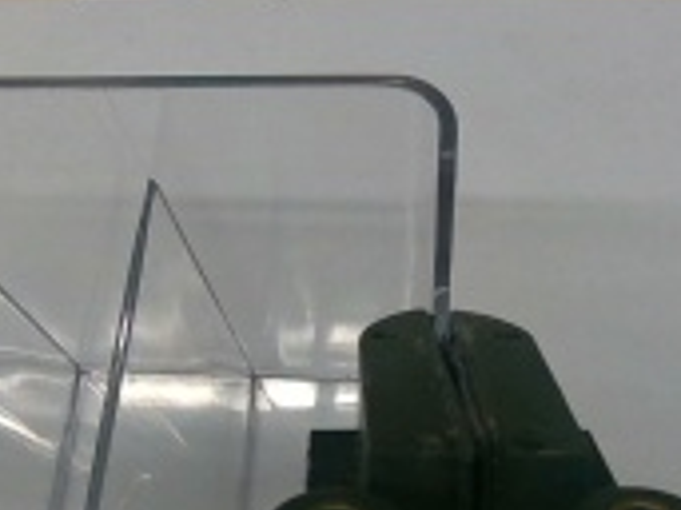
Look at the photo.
From the viewpoint of this photo, the spot at <595, 197> is 8.5 in away.
In camera coordinates, the spot at <587, 372> has a depth of 7.6 in.
Taking depth into account, the spot at <595, 197> and the spot at <555, 492> are 6.0 in apart.
The camera depth at the spot at <567, 105> is 9.0 in.
The distance from the camera to the spot at <348, 25> comes out to 9.8 in.
